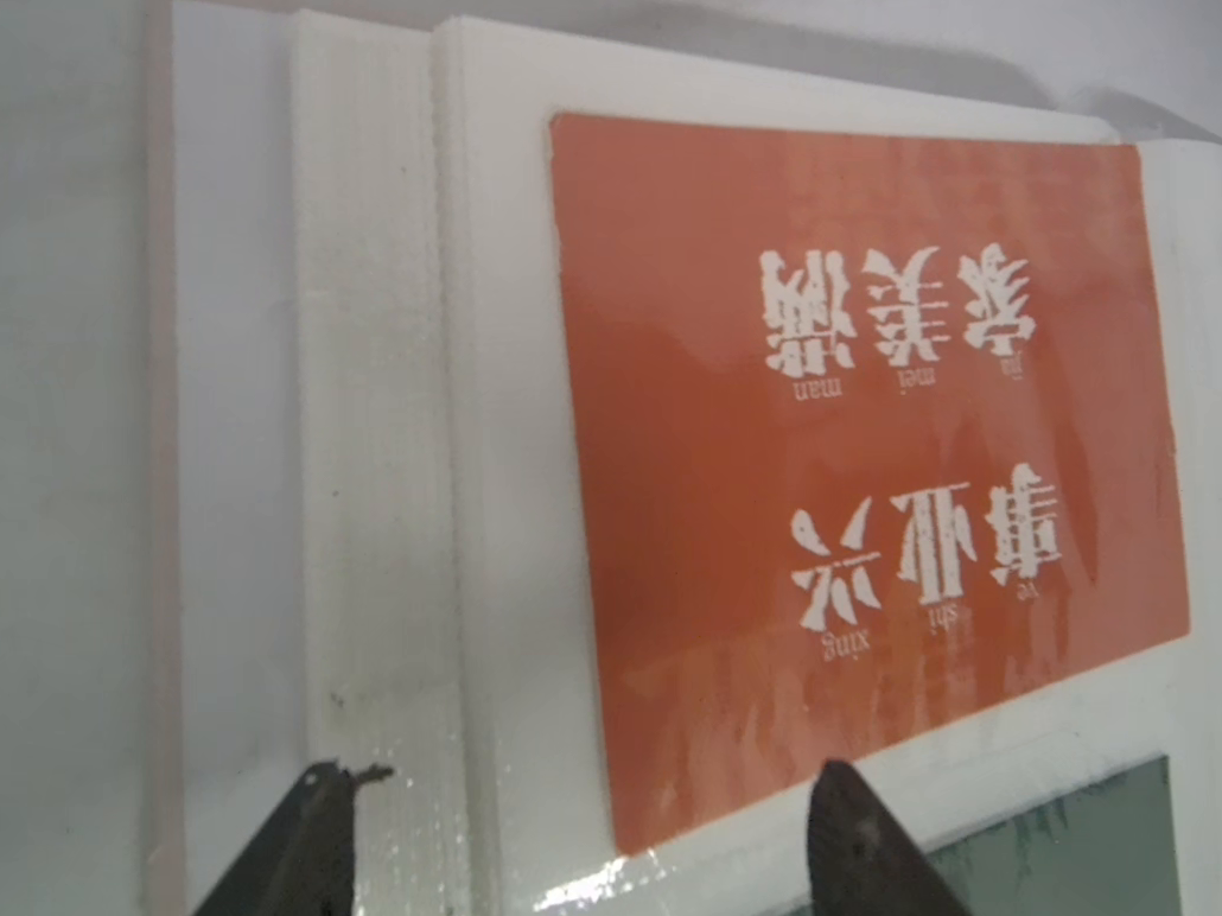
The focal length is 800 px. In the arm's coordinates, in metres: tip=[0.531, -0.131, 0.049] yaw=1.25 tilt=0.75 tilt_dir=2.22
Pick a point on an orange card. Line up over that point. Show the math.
Orange card: pixel (866, 469)
Where the gripper would land: (518, 763)
Error right in the image: about 0.063 m
Error up in the image: about 0.036 m
Image right, in the arm's axes = (cos(yaw), sin(yaw)) = (cos(1.25), sin(1.25)) = (0.315, 0.949)
Image up, in the arm's axes = (-sin(yaw), cos(yaw)) = (-0.949, 0.315)
Move = error right * image right + error up * image up = 0.063 * (0.315, 0.949) + 0.036 * (-0.949, 0.315) = (-0.014, 0.071) m
Goal = tip + move = (0.531, -0.131) + (-0.014, 0.071) = (0.517, -0.060) m
Distance to move = sqrt((-0.014)^2 + 0.071^2) = 0.072 m
Lined up already (within 0.02 m)? 0.072 >= 0.02, so no
